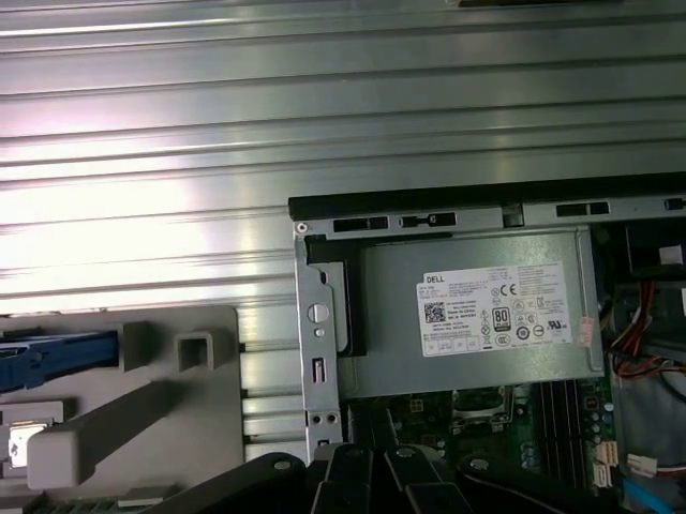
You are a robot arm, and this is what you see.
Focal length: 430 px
Question: The grey moulded fixture @ 162,397: less than 50 centimetres from camera?
Answer: yes

Question: Hey, which is nearer the camera, the spot at pixel 466,310 or the disk @ 59,359?
Answer: the spot at pixel 466,310

Question: Okay, the spot at pixel 248,228 versus the spot at pixel 338,414: which one's closer to the camera?
Answer: the spot at pixel 338,414

Question: What's the difference between how far the spot at pixel 252,148 is and how far the spot at pixel 596,321 is from the camera?
Answer: 16.5 centimetres

Question: From the camera's point of view, is the spot at pixel 473,306 more than 40 centimetres away?
Answer: no

Question: depth from camera for the spot at pixel 464,240
Answer: 21.9 centimetres

